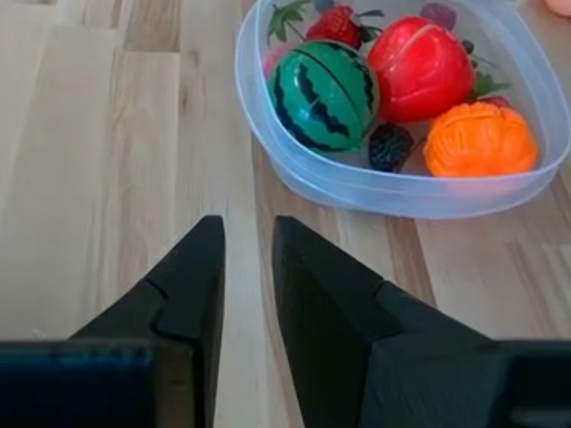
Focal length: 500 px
### 9.2 cm of clearance, enough for the watermelon?
Yep

### Tell me if the round red toy tomato is wider than 2 cm.
Yep

### Looking at this photo, what's the depth of the watermelon (centimeters)?
24.0 cm

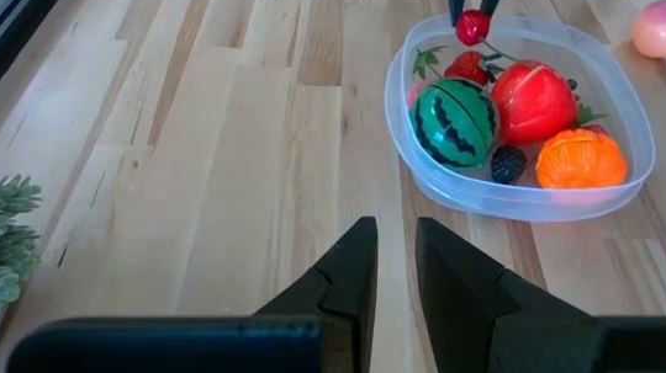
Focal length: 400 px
### 2.8 cm of clearance, enough for the striped green melon?
Nope

### Looking at this photo, what's the depth of the red tomato at <532, 95> (centimeters)?
25.5 cm

